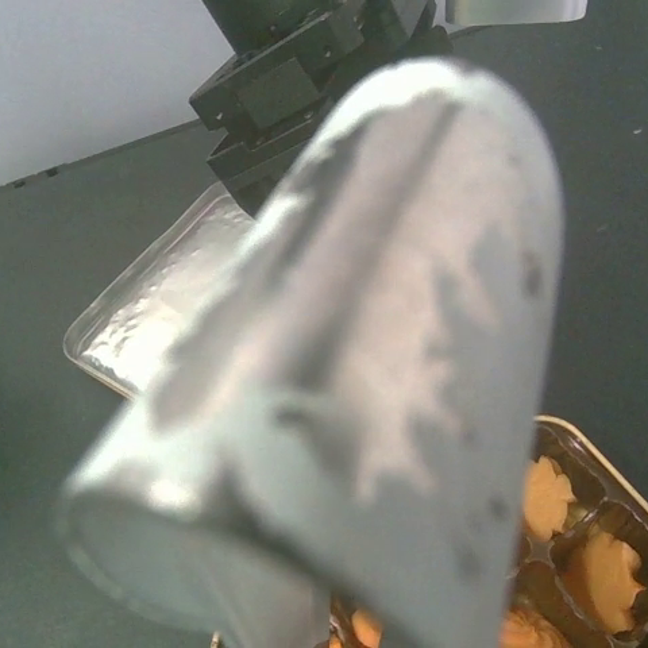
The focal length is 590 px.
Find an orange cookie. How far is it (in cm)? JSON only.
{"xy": [602, 586], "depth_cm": 23.8}
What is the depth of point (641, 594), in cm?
22.9
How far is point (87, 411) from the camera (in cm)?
35.6
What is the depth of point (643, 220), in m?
0.391
